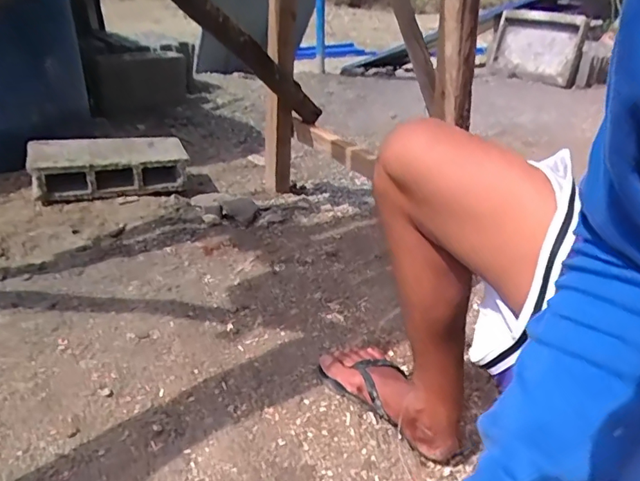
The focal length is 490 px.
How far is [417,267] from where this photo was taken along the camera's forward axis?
585 millimetres

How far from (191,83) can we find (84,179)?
1565 mm

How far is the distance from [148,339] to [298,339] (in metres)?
0.265

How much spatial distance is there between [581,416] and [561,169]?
0.927 ft

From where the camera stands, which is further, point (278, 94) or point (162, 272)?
point (278, 94)

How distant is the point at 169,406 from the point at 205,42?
2.356 m

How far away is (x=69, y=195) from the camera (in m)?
1.239

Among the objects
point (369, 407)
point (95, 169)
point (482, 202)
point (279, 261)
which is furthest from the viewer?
point (95, 169)

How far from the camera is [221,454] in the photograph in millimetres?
683

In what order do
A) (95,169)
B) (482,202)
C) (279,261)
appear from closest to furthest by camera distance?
(482,202)
(279,261)
(95,169)

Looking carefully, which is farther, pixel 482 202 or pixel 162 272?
pixel 162 272

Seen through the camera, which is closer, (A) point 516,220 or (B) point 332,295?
(A) point 516,220

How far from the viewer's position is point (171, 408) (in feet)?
2.433

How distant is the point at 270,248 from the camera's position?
3.857 ft

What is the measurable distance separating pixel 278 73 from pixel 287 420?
34.43 inches

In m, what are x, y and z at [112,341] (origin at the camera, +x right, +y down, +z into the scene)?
(-0.356, 0.173, 0.844)

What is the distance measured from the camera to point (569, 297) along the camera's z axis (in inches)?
14.17

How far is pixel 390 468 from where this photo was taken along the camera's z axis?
0.714m

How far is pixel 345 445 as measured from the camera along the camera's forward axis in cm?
72.8

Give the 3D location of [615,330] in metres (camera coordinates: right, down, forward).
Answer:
(0.202, 0.061, 0.330)

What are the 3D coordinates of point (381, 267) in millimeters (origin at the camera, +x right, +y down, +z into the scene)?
(146, 64, 1155)

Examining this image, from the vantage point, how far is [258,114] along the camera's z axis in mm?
2213

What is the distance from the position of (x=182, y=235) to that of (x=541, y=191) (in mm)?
855
